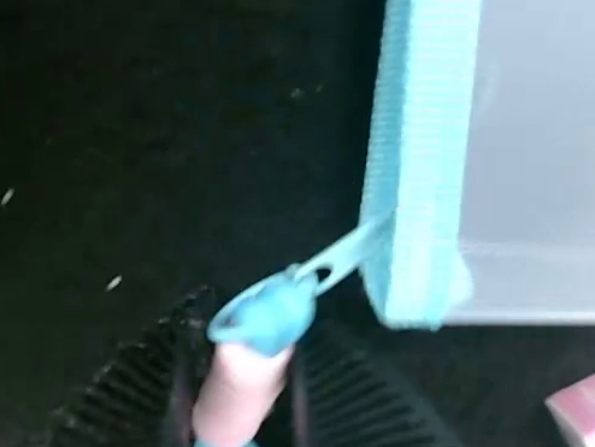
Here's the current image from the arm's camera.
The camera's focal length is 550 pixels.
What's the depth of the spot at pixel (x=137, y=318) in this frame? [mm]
125 millimeters or so.
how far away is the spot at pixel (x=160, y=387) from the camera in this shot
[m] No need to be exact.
The spot at pixel (x=160, y=387) sits about 0.10 meters away.
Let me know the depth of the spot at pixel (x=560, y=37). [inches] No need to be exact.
I'd estimate 5 inches.
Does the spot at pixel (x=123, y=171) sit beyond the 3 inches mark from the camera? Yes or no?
Yes.
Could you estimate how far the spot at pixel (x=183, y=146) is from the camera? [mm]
116 millimeters or so.
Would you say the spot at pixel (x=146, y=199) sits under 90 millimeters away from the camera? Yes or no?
No.
